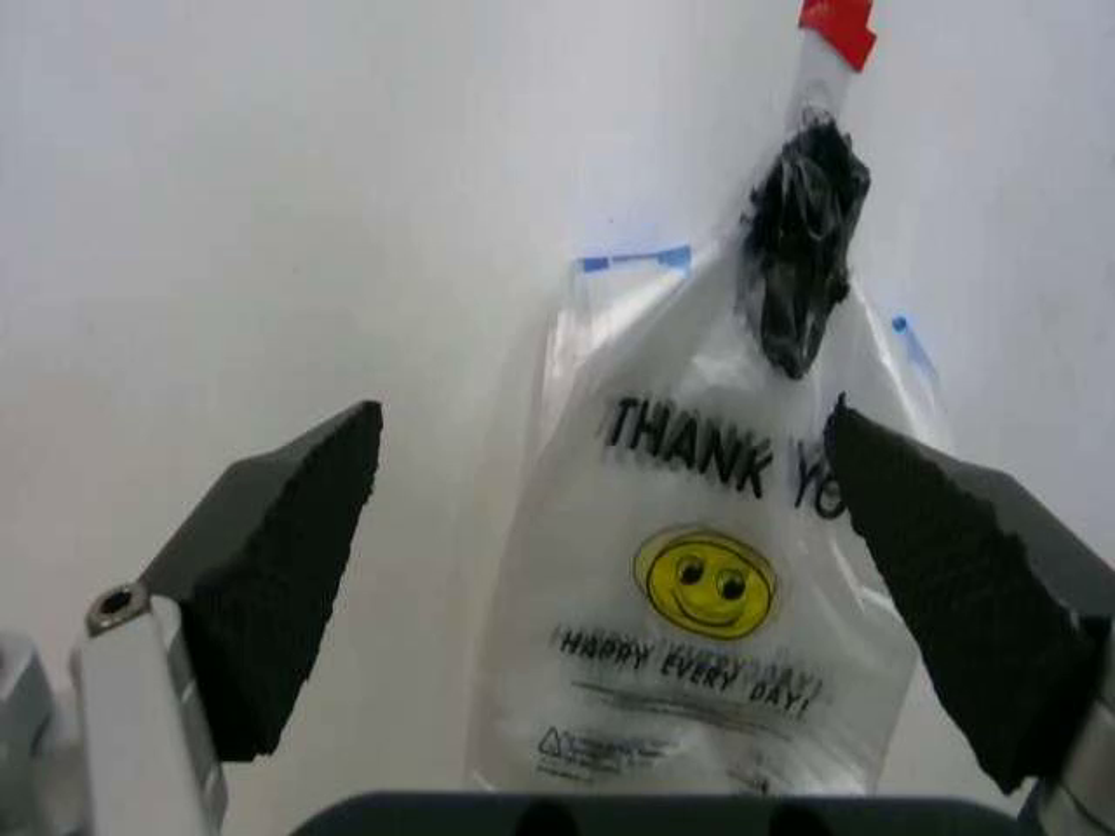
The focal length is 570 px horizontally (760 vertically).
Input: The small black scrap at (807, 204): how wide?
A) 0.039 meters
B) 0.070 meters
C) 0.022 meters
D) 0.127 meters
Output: B) 0.070 meters
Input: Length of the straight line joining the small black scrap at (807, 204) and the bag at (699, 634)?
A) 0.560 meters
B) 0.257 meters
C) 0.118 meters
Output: B) 0.257 meters
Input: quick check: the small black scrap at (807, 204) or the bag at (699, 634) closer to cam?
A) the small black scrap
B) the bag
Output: A) the small black scrap
